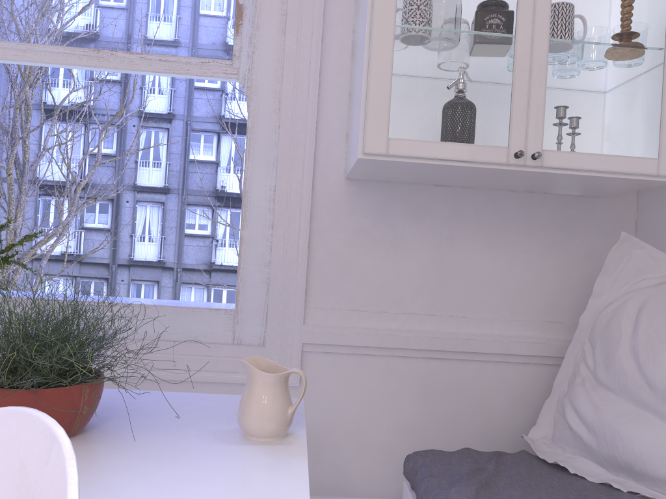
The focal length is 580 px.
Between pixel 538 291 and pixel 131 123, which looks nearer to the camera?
pixel 538 291

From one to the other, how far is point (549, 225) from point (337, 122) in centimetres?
74

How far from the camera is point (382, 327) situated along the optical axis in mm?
1782

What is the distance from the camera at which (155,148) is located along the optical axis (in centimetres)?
504

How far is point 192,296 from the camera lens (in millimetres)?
5055

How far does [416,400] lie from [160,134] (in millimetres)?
3979

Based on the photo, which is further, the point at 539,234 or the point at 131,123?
the point at 131,123

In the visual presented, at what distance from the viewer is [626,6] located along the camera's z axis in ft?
4.72

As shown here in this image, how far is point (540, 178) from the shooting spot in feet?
5.05

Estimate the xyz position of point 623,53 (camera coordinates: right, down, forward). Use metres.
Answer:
(0.72, -0.49, 1.44)

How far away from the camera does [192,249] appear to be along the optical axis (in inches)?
199

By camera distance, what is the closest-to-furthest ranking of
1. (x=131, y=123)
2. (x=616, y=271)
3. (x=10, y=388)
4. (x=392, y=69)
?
(x=10, y=388)
(x=392, y=69)
(x=616, y=271)
(x=131, y=123)

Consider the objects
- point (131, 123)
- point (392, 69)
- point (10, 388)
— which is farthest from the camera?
point (131, 123)

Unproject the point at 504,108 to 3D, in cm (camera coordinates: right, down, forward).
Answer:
(42, -35, 142)

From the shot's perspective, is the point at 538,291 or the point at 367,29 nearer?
the point at 367,29

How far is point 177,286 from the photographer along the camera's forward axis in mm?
5047

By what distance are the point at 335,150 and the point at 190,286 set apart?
3.56 meters

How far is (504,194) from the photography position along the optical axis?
5.97 ft

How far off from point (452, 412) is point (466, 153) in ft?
2.78

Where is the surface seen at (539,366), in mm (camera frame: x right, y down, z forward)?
(654, 370, 1827)

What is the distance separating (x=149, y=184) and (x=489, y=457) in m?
4.20

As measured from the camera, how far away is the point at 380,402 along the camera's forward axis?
179cm

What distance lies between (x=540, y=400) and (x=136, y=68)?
1.68 metres
